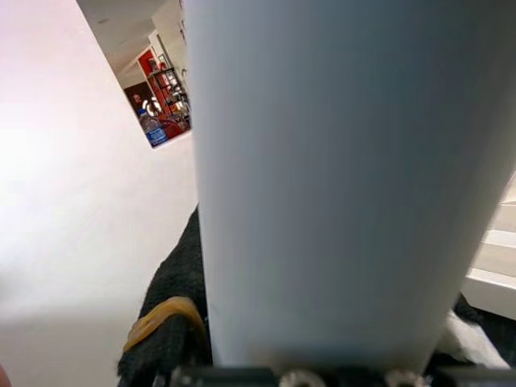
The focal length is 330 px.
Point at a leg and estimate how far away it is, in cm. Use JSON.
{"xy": [339, 177], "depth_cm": 4.8}
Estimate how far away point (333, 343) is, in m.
0.063
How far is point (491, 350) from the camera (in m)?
0.068
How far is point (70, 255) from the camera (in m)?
0.818
